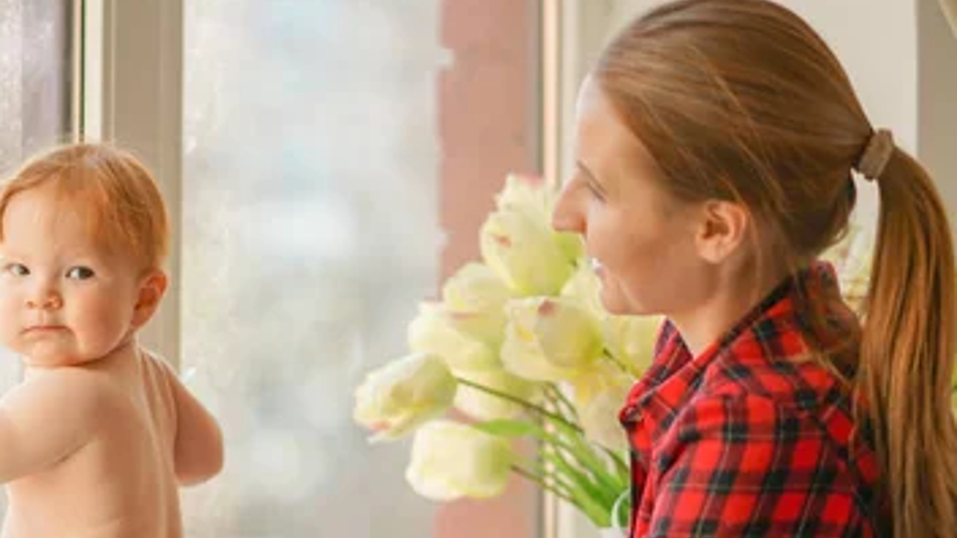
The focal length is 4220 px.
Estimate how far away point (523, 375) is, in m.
2.937
